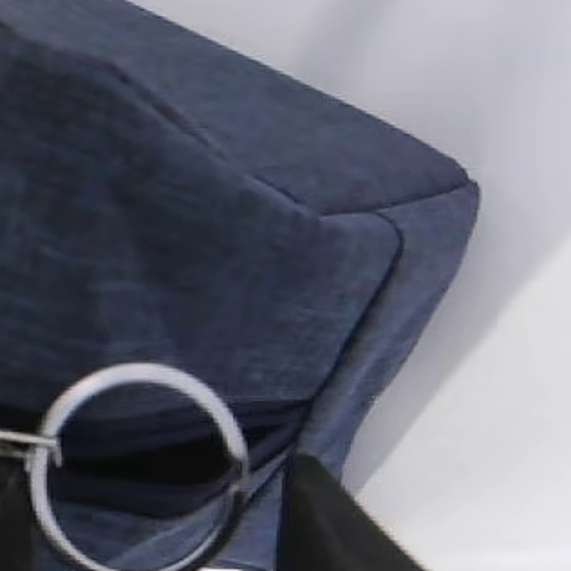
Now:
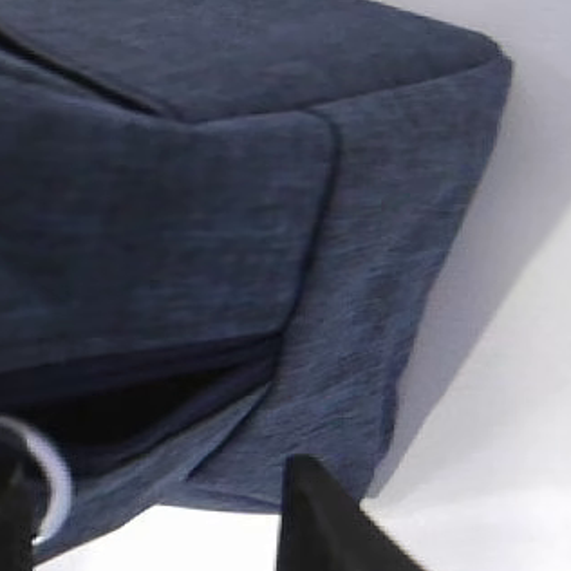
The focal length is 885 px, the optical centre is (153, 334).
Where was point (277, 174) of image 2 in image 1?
[361, 264]
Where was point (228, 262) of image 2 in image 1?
[307, 337]
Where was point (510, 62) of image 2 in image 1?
[477, 186]
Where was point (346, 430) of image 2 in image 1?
hidden
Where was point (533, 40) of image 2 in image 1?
[486, 173]
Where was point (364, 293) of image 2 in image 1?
[366, 374]
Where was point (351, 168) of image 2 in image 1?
[402, 267]
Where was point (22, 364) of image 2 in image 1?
[164, 413]
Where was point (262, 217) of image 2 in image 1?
[341, 300]
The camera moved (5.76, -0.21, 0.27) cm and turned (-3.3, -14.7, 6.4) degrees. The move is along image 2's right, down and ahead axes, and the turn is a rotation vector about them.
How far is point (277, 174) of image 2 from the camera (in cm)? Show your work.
Same point in image 1: (361, 264)
Lens distortion: small
Corrected for the turn = (361, 264) rotated by (3.3, 14.7, -6.4) degrees = (611, 164)
Parallax in x = 611 − 277 = 334 px
Pixels from centre = 611 − 153 = 458 px
Depth = (focal length × move right − pixels from centre × move ahead) ÷ parallax = (885 × 5.76 − 458 × 0.27) ÷ 334 = (5097.6 − 123.66) ÷ 334 = 4973.94 ÷ 334 = 14.9 cm
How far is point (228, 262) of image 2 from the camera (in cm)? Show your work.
Same point in image 1: (307, 337)
Lens distortion: small
Corrected for the turn = (307, 337) rotated by (3.3, 14.7, -6.4) degrees = (554, 252)
Parallax in x = 554 − 228 = 326 px
Pixels from centre = 554 − 153 = 401 px
Depth = (focal length × move right − pixels from centre × move ahead) ÷ parallax = (885 × 5.76 − 401 × 0.27) ÷ 326 = (5097.6 − 108.27) ÷ 326 = 4989.33 ÷ 326 = 15.3 cm
